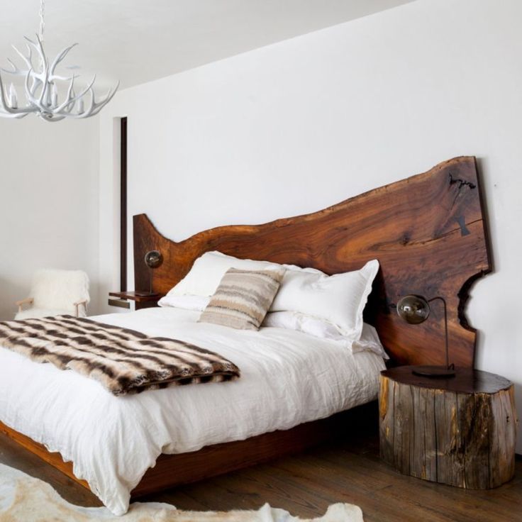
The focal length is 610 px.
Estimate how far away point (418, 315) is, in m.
2.822
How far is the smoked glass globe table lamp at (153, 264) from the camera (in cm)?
492.6
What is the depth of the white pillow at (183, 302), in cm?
419.5
